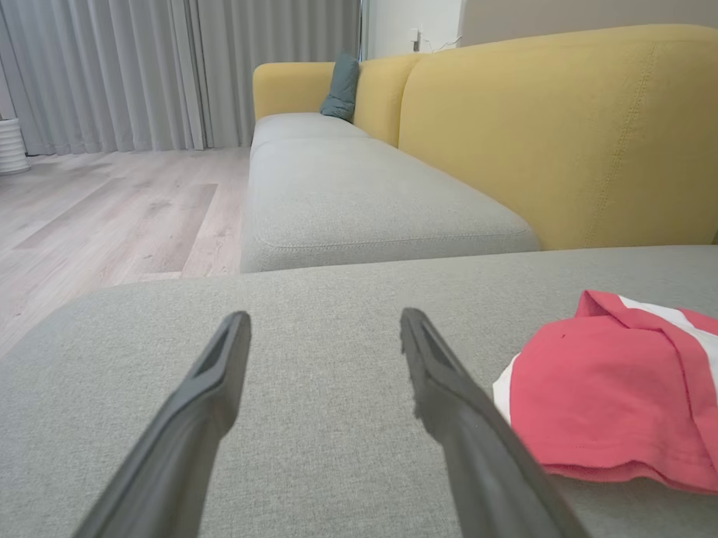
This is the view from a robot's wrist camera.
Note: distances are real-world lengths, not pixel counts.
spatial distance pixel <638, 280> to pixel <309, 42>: 366 centimeters.
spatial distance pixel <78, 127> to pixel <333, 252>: 376 centimeters.
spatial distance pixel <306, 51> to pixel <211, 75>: 88 centimeters.
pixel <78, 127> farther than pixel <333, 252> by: 255 centimeters.
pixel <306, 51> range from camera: 343 centimeters.
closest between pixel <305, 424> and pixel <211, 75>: Pixel <305, 424>.
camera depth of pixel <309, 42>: 341 centimeters.
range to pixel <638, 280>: 46 centimeters.
